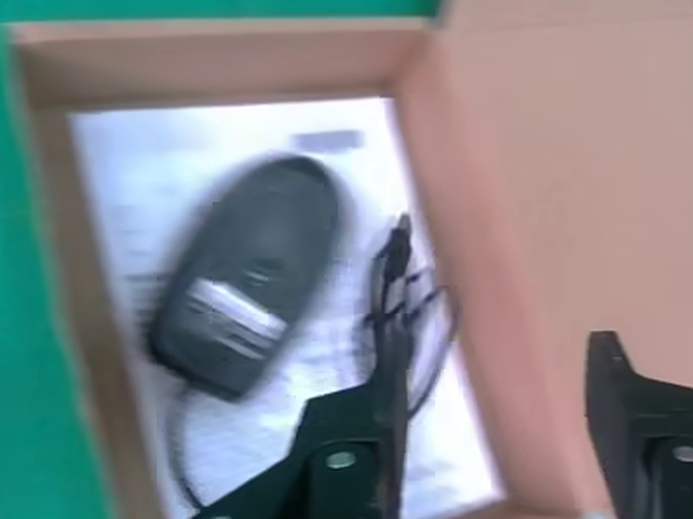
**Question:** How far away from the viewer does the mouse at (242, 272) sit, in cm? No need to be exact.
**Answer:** Somewhere near 33 cm.

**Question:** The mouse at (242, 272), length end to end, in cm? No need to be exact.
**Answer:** Approximately 12 cm.

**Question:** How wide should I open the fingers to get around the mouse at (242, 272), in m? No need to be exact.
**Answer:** Just about 0.06 m.

